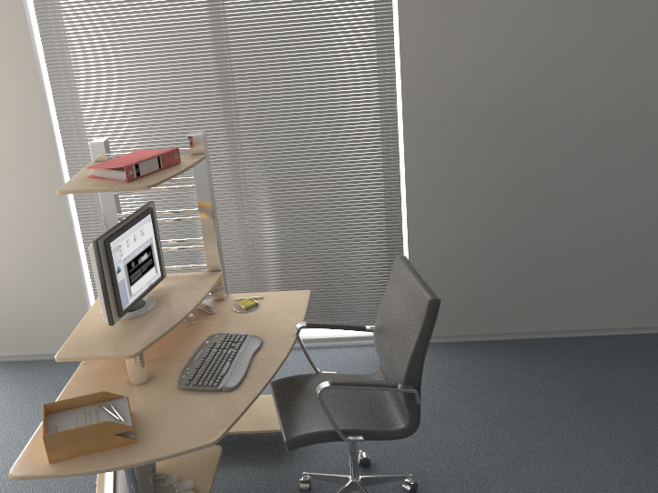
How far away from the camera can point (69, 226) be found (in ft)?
15.7

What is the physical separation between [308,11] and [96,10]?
116cm

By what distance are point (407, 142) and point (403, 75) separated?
0.36 metres

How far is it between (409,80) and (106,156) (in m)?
1.68

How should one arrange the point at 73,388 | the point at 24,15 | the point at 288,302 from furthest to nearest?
the point at 24,15, the point at 288,302, the point at 73,388

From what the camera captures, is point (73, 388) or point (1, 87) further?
point (1, 87)

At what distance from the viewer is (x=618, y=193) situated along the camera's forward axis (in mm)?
4583

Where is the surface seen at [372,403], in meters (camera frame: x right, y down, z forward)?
(0.19, 0.67, 3.42)

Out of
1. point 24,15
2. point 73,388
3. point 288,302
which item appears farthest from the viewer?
point 24,15

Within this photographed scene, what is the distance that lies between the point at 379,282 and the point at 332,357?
0.53 meters

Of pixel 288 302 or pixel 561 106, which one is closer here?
pixel 288 302

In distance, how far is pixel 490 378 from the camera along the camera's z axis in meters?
4.49

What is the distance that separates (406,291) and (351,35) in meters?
1.73

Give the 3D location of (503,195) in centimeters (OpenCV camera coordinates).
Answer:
(98, -29, 461)

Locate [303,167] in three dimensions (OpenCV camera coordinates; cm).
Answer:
(-15, -45, 468)

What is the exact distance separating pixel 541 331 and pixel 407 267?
186cm

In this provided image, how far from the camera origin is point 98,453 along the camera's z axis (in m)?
2.81

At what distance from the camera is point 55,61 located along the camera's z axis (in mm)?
4517

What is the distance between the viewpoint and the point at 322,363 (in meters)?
4.80

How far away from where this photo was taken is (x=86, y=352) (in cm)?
320

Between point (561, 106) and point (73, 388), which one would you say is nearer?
point (73, 388)

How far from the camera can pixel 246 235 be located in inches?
191

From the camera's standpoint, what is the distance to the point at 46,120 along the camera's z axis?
4.57 metres
